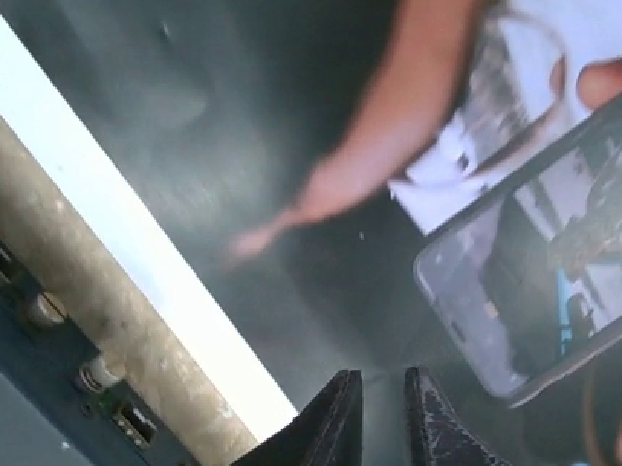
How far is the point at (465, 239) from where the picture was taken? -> That's 8.0 inches.
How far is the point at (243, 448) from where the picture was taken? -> That's 9.0 inches.
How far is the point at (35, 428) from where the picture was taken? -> That's 7.1 inches.
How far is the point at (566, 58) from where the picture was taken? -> That's 7.3 inches.
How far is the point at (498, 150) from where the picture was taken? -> That's 7.7 inches.
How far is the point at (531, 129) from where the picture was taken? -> That's 7.6 inches.
